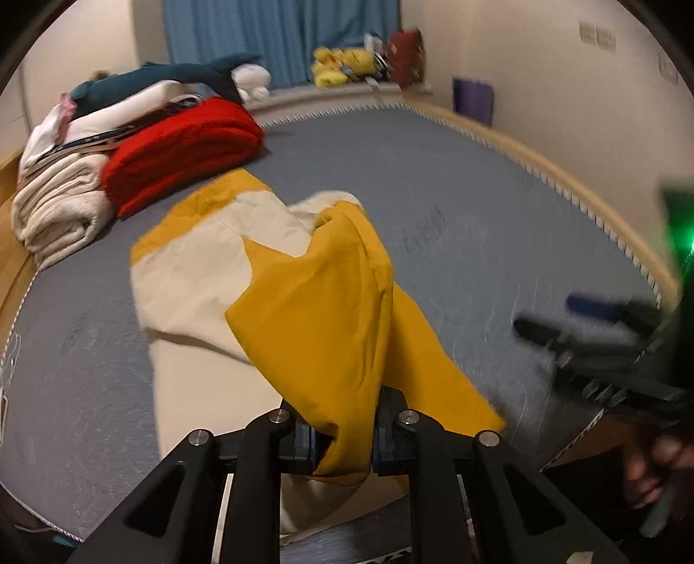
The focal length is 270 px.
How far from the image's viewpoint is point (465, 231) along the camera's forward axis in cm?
45.2

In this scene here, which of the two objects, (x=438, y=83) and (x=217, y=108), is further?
(x=438, y=83)

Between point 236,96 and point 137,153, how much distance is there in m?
0.415

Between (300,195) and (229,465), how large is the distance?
22.99 inches

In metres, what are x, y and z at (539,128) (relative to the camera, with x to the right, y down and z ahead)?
(0.860, -0.733, 0.779)

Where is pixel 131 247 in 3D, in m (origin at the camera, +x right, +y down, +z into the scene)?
(-0.579, -0.125, 0.543)

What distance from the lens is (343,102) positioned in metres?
1.107

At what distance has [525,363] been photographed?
0.919 feet

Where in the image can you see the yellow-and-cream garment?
[304, 312]

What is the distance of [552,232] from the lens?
448mm

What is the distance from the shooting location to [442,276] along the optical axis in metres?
0.385

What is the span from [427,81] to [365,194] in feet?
3.847

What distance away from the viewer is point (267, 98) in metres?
1.002

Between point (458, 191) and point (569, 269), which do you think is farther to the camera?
point (458, 191)

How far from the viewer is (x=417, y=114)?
3.540ft

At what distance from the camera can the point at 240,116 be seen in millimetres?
664

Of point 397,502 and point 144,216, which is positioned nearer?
point 397,502

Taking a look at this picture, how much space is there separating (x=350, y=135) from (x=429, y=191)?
1.619 ft
